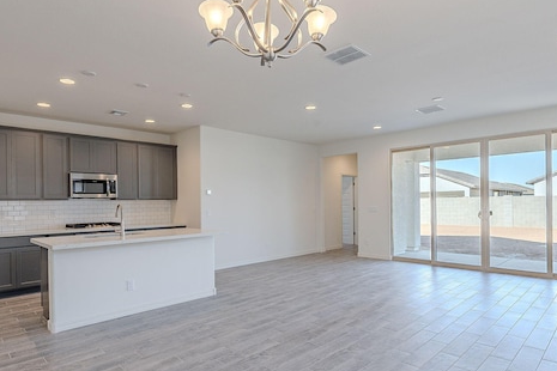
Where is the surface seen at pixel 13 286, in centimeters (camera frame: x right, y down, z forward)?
(-381, 146, 470)

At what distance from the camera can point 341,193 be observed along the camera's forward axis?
9.80 meters

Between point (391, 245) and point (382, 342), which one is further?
point (391, 245)

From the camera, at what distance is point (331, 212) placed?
30.4 feet

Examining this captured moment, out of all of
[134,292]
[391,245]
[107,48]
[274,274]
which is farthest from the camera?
[391,245]

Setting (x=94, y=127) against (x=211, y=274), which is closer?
(x=211, y=274)

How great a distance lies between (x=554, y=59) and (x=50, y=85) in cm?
569

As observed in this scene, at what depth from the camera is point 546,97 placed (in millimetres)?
5169

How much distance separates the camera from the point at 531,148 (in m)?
6.08

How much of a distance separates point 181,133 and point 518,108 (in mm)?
5989

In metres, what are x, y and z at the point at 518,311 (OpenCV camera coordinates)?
(2.79, 1.49, 4.02)

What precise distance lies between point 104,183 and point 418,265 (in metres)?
6.27

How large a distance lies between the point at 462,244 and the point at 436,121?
245 cm

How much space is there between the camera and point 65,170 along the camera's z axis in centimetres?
560

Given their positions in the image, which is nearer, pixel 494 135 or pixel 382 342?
pixel 382 342

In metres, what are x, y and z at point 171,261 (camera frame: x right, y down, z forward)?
(-1.40, 1.00, 4.36)

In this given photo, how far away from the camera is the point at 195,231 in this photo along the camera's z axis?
184 inches

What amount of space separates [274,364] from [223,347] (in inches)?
22.3

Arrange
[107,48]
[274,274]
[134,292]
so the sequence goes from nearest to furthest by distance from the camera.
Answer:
1. [107,48]
2. [134,292]
3. [274,274]

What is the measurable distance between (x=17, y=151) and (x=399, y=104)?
589 centimetres

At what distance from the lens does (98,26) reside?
2849 mm

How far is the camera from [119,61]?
354 centimetres

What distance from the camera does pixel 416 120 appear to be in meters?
6.41
